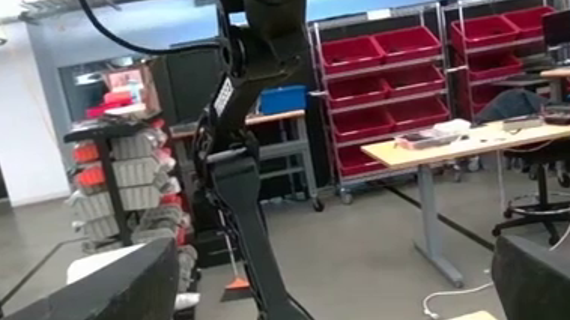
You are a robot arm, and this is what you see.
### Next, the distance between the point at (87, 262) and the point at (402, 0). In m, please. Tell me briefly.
Estimated: 4.38 m.

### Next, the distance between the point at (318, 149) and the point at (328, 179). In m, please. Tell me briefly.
Estimated: 0.31 m.

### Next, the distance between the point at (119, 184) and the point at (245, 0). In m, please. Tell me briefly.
Estimated: 2.29 m.

